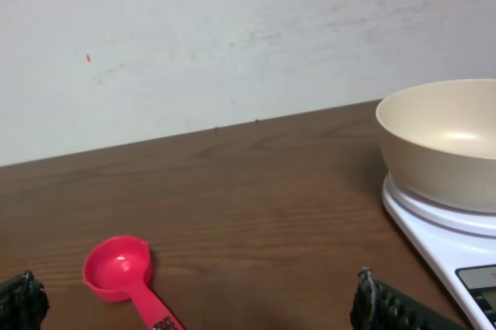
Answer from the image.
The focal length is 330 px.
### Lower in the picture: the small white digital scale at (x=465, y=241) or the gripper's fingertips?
the gripper's fingertips

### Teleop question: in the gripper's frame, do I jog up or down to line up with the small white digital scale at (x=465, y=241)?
down

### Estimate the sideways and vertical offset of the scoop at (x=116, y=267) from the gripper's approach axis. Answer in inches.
left: 3.4 in, down: 6.0 in

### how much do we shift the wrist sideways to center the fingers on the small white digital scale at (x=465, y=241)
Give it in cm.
right: 21.3 cm

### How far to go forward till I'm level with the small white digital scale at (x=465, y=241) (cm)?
approximately 14.1 cm

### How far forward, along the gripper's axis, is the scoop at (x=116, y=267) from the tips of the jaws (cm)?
approximately 18.7 cm

